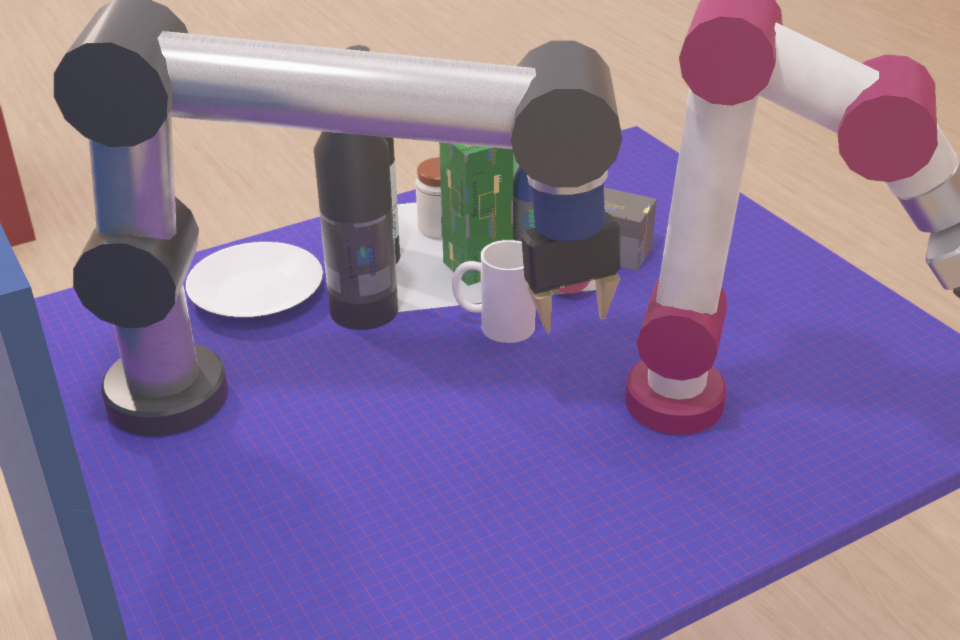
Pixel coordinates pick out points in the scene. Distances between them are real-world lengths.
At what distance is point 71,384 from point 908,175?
95.7 cm

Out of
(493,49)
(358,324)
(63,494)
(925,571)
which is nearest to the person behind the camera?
(63,494)

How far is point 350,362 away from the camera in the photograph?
144.4 cm

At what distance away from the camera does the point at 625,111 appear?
3.721 m

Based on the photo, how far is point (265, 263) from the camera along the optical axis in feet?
5.286

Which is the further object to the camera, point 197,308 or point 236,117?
point 197,308

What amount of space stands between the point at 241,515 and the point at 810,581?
1.269m

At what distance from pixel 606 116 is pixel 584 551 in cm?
42.8

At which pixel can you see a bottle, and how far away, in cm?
[357, 228], 141.2 cm

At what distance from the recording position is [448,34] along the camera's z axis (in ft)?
13.922

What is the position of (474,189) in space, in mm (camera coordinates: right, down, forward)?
(-7, -164, 1498)

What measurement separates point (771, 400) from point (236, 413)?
2.022ft

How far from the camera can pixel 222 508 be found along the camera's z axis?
4.077 ft

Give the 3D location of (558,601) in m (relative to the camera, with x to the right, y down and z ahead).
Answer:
(0.075, 0.268, 1.136)

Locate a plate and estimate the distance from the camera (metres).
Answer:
(254, 279), 1.587 metres

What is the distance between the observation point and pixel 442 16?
4.384 m

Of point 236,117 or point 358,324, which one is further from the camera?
point 358,324

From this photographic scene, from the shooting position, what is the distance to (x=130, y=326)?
4.133 ft

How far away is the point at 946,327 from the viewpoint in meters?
1.491
